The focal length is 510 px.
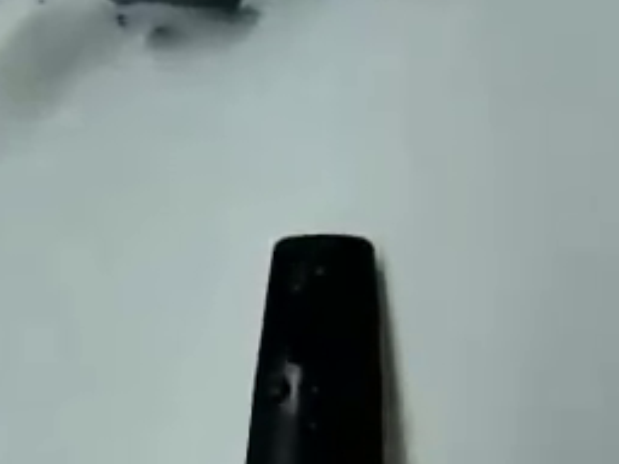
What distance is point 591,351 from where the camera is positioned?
0.16m

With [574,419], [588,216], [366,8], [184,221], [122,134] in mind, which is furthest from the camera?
[366,8]

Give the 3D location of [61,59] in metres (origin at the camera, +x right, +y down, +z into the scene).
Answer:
(-0.217, -0.163, 0.402)

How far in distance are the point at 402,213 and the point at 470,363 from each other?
0.07 metres

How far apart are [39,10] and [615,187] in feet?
2.09

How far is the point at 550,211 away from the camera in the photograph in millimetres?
198

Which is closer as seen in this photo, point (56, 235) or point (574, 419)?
point (574, 419)

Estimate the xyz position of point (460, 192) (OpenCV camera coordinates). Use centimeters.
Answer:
(6.4, -1.8, 21.3)

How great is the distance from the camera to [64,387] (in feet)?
0.61

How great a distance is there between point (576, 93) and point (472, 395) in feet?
0.61

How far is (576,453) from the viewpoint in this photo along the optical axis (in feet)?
0.45

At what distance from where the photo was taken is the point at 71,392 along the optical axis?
0.18 metres

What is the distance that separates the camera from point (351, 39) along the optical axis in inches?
12.20

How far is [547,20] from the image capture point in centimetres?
30.0

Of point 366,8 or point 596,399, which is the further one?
point 366,8

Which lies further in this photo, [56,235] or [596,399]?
[56,235]

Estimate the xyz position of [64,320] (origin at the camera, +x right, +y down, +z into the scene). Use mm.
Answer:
(-111, 36, 210)

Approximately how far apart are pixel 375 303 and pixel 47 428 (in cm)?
14.0

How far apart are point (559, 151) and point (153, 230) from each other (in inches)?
7.63

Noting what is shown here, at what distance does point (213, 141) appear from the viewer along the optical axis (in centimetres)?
26.7

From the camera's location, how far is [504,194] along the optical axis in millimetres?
208

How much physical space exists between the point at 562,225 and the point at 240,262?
0.439 ft

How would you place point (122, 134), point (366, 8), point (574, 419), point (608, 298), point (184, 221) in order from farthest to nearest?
1. point (366, 8)
2. point (122, 134)
3. point (184, 221)
4. point (608, 298)
5. point (574, 419)
